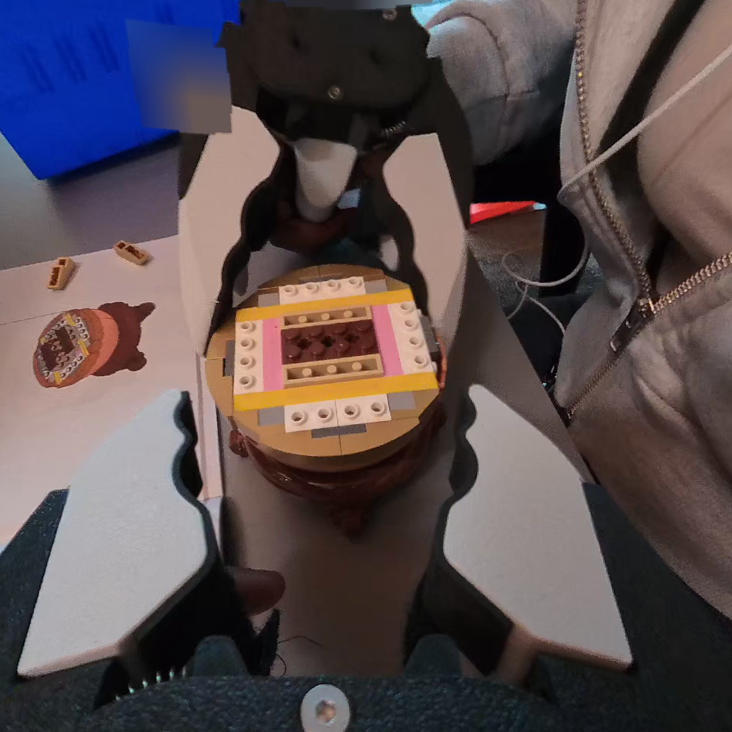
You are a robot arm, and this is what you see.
Which is nearest the camera out of the spot at pixel (x=560, y=382) and the round lego model @ (x=326, y=375)?
round lego model @ (x=326, y=375)

From where this photo was taken, how far away is the spot at pixel (x=15, y=119)? I need it in meters.
0.296

So how far away from us is the spot at pixel (x=44, y=471) in this picture? I need it in meters.
0.182

I'm trying to tell which is farther from the camera, the spot at pixel (x=468, y=529) or the spot at pixel (x=121, y=350).
spot at pixel (x=121, y=350)

How distant is the spot at pixel (x=560, y=382) from the round lego model @ (x=326, y=375)? I need it in meters.
0.178

Which is the more faraway one, the spot at pixel (x=631, y=422) or the spot at pixel (x=86, y=47)?
spot at pixel (x=86, y=47)

How distant is the spot at pixel (x=44, y=471) from the spot at pixel (x=15, y=119)? I need it in meters.
0.263

